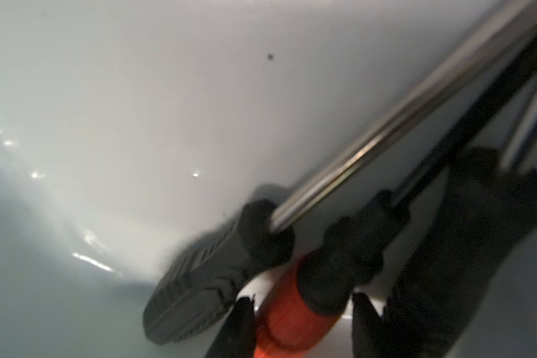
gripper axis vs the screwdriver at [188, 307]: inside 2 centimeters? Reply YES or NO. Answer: NO
